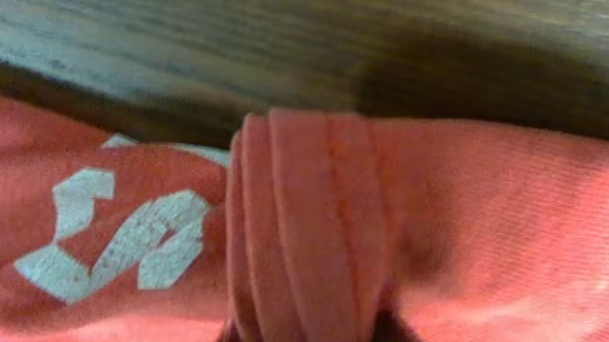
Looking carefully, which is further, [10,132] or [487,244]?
[10,132]

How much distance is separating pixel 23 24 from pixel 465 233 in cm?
9.7

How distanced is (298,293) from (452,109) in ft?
0.150

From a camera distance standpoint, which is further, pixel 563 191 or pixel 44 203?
pixel 44 203

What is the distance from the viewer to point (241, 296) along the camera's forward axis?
0.081 metres

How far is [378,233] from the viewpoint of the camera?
3.31 inches

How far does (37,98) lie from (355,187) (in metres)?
0.075

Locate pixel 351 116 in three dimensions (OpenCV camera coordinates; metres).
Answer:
(0.008, -0.009, 0.089)

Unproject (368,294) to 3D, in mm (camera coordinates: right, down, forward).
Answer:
(10, 19, 82)

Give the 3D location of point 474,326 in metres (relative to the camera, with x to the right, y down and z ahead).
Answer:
(0.030, 0.028, 0.093)

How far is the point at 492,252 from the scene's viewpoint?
0.280 feet

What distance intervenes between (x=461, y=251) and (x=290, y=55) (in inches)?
1.89

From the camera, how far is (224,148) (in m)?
0.110

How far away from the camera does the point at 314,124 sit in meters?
0.086

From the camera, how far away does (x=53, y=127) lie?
0.352 ft

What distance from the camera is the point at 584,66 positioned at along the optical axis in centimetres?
9.1

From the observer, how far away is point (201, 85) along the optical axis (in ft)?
0.348

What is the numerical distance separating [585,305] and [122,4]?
0.334ft

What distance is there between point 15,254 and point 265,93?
0.060 metres

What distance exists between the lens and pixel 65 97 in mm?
113
